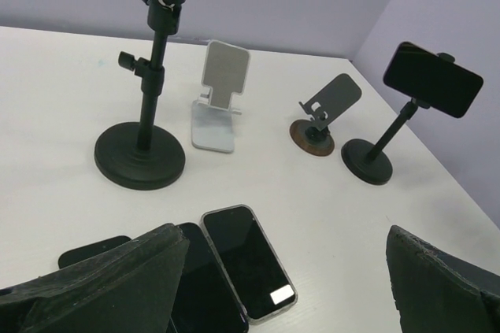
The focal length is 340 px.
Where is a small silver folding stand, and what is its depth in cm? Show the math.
Pixel: (227, 58)
Edge pixels: (209, 150), (228, 44)
Apparent span = √((228 − 209)² + (150 − 44)²) = 108 px
True span ≈ 15.8 cm
Depth = focal length × true span ÷ apparent span = 340 × 15.8 ÷ 108 = 49.7 cm
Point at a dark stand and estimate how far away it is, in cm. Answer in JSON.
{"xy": [364, 157], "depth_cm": 66.6}
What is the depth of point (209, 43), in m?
0.485
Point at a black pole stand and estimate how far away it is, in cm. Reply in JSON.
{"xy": [140, 155], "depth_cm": 44.2}
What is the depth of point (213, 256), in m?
0.406
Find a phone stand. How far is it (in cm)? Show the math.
Pixel: (339, 94)
Edge pixels: (304, 149), (343, 74)
Apparent span = √((343 − 304)² + (149 − 74)²) = 85 px
True span ≈ 14.8 cm
Depth = focal length × true span ÷ apparent span = 340 × 14.8 ÷ 85 = 59.2 cm
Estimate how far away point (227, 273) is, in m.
0.401
